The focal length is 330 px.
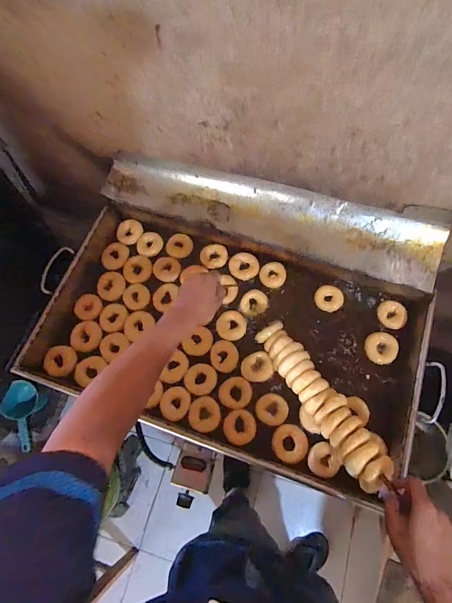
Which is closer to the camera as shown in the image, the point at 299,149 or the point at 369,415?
the point at 299,149

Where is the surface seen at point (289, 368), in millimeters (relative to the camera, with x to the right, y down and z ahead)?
(143, 147, 731)

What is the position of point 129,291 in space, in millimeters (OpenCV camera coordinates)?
(-244, -25, 873)

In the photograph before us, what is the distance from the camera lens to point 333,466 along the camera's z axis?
699 mm

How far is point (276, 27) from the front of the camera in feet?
1.527

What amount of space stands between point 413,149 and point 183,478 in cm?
88.6

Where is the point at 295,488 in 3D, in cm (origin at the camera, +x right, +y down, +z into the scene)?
(29.2, 77.7, 137.4)

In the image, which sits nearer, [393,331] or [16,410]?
[393,331]

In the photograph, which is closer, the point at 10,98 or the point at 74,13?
the point at 74,13

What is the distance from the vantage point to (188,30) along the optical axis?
1.676ft

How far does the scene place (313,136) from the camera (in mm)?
612

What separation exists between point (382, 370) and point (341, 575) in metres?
1.040

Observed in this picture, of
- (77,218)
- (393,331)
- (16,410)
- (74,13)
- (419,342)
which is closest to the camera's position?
(74,13)

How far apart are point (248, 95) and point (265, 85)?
0.038m

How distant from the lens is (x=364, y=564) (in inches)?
49.58

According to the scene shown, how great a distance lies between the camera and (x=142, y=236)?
0.926 meters

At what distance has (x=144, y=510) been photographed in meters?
1.426

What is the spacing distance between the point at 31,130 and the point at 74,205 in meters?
0.263

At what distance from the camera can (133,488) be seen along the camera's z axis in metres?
1.433

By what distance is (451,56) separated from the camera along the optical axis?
427 mm

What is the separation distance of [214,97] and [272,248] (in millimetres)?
347

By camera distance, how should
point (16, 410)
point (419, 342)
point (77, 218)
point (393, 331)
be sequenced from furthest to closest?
point (16, 410) → point (77, 218) → point (393, 331) → point (419, 342)

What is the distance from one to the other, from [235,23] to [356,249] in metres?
0.504
